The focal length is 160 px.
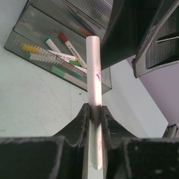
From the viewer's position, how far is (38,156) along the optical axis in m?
0.033

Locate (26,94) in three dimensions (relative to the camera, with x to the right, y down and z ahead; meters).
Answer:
(-0.112, 0.010, 0.291)

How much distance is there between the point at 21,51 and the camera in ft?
1.026

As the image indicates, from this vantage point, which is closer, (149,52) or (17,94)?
(149,52)

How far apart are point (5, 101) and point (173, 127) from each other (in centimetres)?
63.8

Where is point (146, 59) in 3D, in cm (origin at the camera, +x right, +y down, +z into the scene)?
(4.7, -2.4, 12.8)

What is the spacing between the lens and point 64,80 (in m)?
0.372

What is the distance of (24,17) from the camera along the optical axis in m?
0.357

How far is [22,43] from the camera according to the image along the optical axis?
0.972 feet

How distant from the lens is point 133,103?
527 mm

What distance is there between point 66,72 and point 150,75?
0.456m

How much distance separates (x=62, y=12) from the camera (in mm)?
352

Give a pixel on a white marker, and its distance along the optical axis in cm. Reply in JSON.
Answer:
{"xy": [93, 67], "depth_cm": 13.8}

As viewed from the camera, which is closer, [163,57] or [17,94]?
[163,57]

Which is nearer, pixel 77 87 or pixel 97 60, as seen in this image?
pixel 97 60

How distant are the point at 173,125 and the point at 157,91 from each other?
0.158 meters

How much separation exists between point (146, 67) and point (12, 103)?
223mm

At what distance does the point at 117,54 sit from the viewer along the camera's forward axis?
176 millimetres
